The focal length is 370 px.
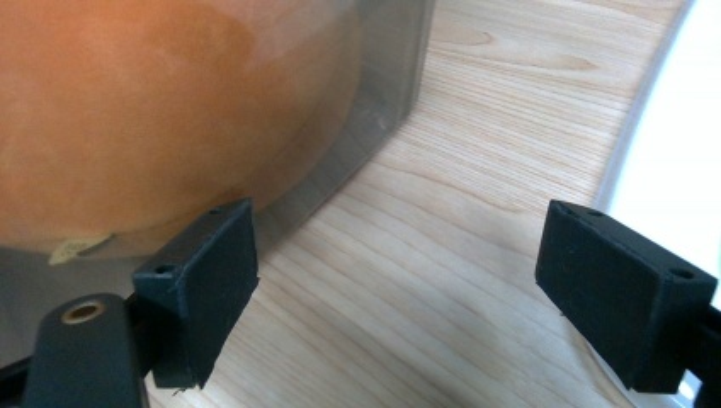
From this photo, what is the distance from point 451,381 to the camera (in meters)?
0.111

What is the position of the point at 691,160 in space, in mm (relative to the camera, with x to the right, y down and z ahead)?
(130, -17, 144)

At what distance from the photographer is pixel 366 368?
0.377 ft

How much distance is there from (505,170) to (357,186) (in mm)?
60

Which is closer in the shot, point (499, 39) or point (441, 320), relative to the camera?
point (441, 320)

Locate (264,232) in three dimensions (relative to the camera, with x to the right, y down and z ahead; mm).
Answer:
(-34, 10, 131)

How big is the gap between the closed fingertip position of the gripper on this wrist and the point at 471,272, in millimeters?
38

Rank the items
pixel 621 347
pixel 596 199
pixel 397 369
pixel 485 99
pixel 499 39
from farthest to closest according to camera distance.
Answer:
pixel 499 39, pixel 485 99, pixel 596 199, pixel 397 369, pixel 621 347

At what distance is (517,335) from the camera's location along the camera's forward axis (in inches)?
4.57

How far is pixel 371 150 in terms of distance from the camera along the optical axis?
0.506 feet

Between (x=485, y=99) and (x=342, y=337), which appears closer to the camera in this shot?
(x=342, y=337)

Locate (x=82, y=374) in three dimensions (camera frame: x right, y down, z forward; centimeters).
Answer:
(-3.6, 2.2, 4.7)

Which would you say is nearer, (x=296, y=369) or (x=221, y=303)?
(x=221, y=303)

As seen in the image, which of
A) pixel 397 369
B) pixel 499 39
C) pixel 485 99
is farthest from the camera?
pixel 499 39

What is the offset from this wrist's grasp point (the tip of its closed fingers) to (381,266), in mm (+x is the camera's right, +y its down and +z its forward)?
(-1, 16, 20)

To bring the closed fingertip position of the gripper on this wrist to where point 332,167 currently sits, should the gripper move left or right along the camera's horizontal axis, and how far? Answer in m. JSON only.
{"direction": "left", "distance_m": 0.019}

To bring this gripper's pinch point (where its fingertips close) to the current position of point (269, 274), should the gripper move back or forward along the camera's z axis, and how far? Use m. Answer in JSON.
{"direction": "forward", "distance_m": 0.022}

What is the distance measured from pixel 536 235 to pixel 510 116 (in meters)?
0.059

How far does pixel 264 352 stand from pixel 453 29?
7.23 inches

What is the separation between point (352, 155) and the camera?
146 millimetres

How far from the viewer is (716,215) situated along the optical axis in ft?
0.430

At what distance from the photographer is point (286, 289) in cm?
13.1

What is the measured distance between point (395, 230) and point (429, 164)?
0.034 metres

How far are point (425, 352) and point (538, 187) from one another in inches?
3.04

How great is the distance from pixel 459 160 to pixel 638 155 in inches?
2.78

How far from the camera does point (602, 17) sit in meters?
0.194

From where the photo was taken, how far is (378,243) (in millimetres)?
137
